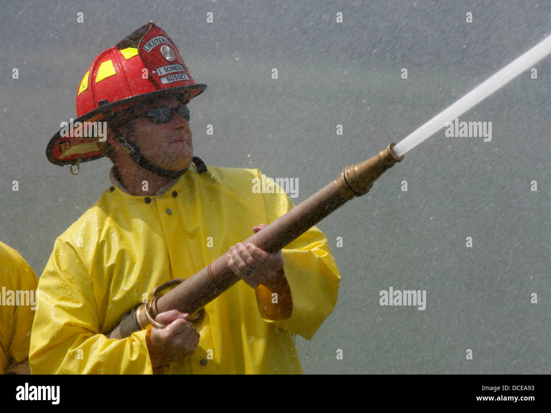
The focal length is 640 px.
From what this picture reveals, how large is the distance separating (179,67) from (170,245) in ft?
3.25

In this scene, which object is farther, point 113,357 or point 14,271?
point 14,271

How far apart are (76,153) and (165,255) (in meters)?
1.02

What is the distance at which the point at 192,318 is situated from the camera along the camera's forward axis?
10.3 ft

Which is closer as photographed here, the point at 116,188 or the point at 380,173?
the point at 380,173

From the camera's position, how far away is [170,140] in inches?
128

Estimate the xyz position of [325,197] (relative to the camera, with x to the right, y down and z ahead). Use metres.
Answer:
(0.21, -0.04, 2.67)

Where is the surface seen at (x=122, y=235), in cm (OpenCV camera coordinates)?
(-77, 15, 324)

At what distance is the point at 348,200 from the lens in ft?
8.77

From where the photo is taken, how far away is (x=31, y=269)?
3849 millimetres

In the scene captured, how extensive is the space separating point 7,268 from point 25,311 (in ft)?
0.88

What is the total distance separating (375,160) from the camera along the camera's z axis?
2.47 metres

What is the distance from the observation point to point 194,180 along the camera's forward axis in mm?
3431

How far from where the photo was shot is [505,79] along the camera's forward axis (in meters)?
2.59

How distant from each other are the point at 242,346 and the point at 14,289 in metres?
1.41

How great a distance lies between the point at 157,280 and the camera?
10.3ft

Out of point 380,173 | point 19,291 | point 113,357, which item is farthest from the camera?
point 19,291

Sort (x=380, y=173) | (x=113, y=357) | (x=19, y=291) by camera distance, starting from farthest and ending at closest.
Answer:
(x=19, y=291), (x=113, y=357), (x=380, y=173)

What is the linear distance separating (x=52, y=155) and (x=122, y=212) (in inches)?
29.7

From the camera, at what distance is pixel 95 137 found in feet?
11.6

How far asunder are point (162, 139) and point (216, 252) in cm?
63

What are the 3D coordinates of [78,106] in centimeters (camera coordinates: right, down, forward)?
(-109, -55, 356)
